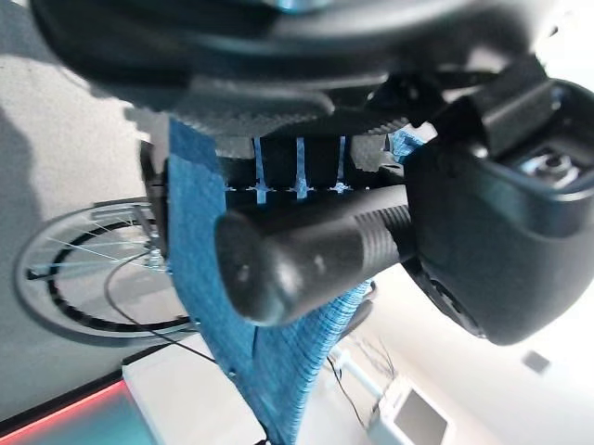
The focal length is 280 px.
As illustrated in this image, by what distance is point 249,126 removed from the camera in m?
0.08

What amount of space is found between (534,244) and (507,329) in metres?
0.03

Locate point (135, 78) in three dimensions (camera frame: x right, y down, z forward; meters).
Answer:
(-0.041, -0.037, 0.067)

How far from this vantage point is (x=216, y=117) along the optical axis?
7.0cm

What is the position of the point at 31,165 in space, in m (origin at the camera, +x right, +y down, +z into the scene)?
(-0.652, -0.159, 0.651)

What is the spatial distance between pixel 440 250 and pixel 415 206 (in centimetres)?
1.6

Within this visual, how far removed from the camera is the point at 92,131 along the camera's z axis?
27.34 inches

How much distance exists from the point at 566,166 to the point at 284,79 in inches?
2.55

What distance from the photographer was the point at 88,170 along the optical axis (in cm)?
71.6

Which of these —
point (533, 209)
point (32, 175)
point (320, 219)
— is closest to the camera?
point (533, 209)

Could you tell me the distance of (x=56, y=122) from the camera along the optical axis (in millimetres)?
645

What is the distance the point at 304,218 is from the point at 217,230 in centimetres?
2.8

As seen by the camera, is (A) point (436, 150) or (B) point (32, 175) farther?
(B) point (32, 175)

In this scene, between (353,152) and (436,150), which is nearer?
(436,150)

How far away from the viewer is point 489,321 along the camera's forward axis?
0.281 feet

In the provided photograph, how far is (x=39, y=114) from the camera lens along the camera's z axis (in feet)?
2.03

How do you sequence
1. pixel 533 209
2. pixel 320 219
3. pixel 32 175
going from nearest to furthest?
pixel 533 209, pixel 320 219, pixel 32 175

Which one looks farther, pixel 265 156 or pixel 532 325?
pixel 265 156

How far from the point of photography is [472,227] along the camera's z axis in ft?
0.23

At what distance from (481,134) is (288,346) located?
0.493 feet

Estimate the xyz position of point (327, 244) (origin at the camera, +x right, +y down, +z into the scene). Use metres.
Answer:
(0.005, 0.003, 0.084)

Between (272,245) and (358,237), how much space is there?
2.9cm

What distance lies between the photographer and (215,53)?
0.207 ft
